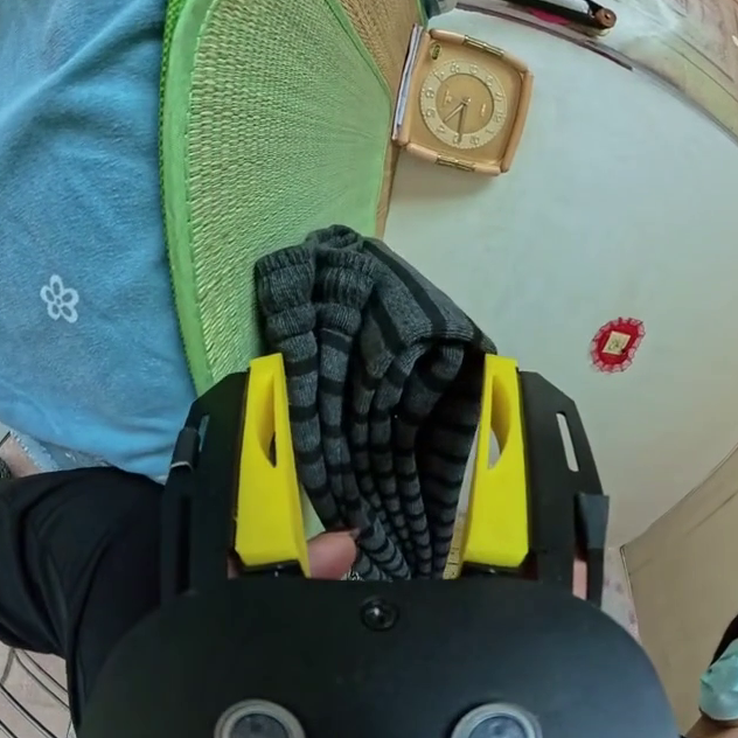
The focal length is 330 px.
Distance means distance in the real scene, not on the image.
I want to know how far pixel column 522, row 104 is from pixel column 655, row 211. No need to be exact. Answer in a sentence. From pixel column 522, row 104 to pixel column 655, row 211 it is 65 cm.
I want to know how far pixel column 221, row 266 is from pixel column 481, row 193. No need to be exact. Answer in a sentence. From pixel column 221, row 266 to pixel column 481, row 193 it is 106 cm.
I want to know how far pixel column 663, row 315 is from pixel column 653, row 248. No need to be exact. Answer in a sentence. From pixel column 663, row 315 to pixel column 653, row 248 it is 33 cm.
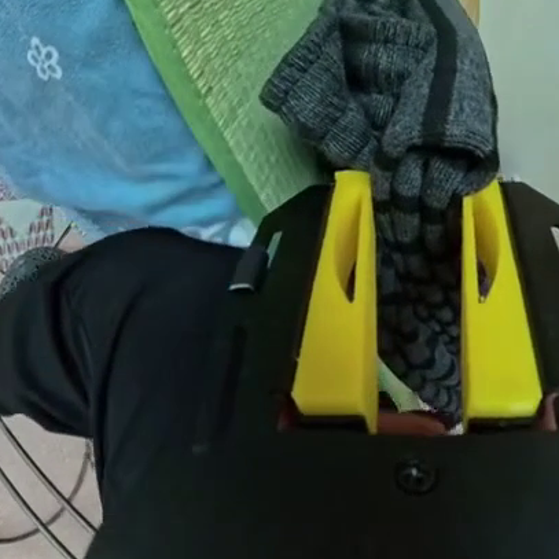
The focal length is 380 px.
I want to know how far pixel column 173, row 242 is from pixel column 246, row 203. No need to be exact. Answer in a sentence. From pixel column 173, row 242 to pixel column 246, row 203 it is 8 cm.
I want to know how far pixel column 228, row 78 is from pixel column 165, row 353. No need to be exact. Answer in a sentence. From pixel column 228, row 78 to pixel column 165, row 353 it is 16 cm.
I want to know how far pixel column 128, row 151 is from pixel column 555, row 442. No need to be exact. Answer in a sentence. From pixel column 128, row 151 to pixel column 555, row 442 it is 23 cm.
